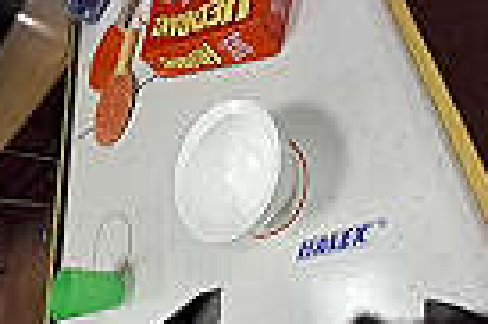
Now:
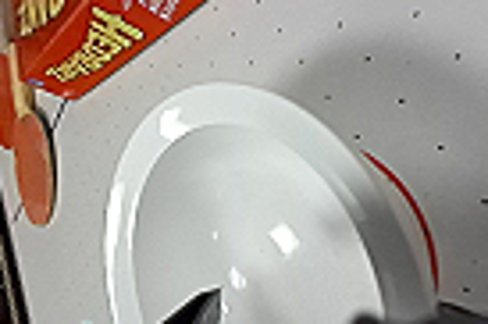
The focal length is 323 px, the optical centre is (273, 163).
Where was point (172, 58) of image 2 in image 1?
[232, 79]
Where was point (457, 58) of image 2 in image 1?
[335, 122]
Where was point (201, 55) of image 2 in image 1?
[246, 83]
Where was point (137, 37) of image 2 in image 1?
[218, 62]
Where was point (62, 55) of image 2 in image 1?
[173, 54]
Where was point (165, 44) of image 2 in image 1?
[231, 71]
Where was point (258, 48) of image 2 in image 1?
[272, 91]
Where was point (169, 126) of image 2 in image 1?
[226, 110]
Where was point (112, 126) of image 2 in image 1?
[183, 101]
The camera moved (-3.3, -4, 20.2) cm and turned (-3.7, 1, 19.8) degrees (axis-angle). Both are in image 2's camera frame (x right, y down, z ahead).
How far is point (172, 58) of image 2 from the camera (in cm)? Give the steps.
In image 1: (232, 79)
Lens distortion: small
Without the rotation = (232, 79) rotated by (3.7, -1, -19.8) degrees = (195, 77)
Shift in x = 195 - 172 = 23 px
Pixels from centre = 195 - 273 = -78 px
Depth = (focal length · move right - pixels from centre · move ahead) / shift = (323 · (-3.3) - (-78) · 20.2) / 23 = (-1065.9 - (-1575.6)) / 23 = 509.7 / 23 = 22.2 cm
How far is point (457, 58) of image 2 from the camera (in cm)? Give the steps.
In image 1: (335, 122)
Lens distortion: small
Without the rotation = (335, 122) rotated by (3.7, -1, -19.8) degrees = (309, 83)
Shift in x = 309 - 457 = -148 px
Pixels from centre = 309 - 273 = 36 px
Depth = (focal length · move right - pixels from centre · move ahead) / shift = (323 · (-3.3) - 36 · 20.2) / (-148) = (-1065.9 - 727.2) / (-148) = -1793.1 / (-148) = 12.1 cm
